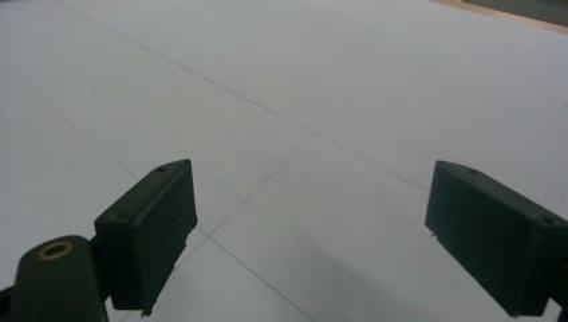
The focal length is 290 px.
the spot at pixel column 378, row 305 z-depth: 5 inches
depth reading for the spot at pixel column 264, row 286: 5 inches
the spot at pixel column 186, row 289 to the spot at pixel column 256, row 163 dist: 3 inches
the spot at pixel column 256, row 163 observed depth: 7 inches
the spot at pixel column 186, row 289 vs the spot at pixel column 490, row 78 nearer: The spot at pixel column 186, row 289
